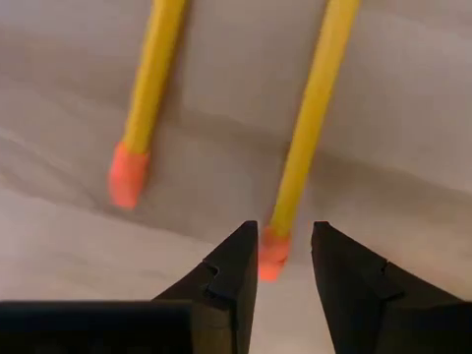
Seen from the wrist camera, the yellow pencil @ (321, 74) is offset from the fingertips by 0.007 m to the right.
